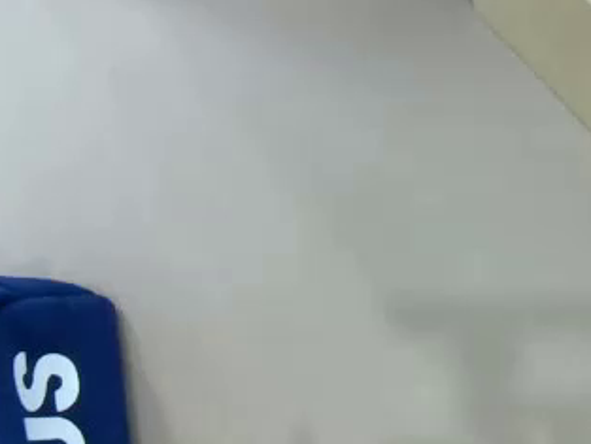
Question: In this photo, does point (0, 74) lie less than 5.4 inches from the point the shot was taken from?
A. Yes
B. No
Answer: B. No

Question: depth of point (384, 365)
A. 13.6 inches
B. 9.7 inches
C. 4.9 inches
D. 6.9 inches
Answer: B. 9.7 inches

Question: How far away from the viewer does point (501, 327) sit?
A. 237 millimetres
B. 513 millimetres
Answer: A. 237 millimetres

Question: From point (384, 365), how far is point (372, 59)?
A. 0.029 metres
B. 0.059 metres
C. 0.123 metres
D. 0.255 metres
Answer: C. 0.123 metres

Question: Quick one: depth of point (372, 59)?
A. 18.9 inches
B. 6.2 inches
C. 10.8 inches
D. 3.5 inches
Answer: C. 10.8 inches

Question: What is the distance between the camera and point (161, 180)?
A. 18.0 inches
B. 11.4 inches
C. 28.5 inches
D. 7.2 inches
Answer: B. 11.4 inches

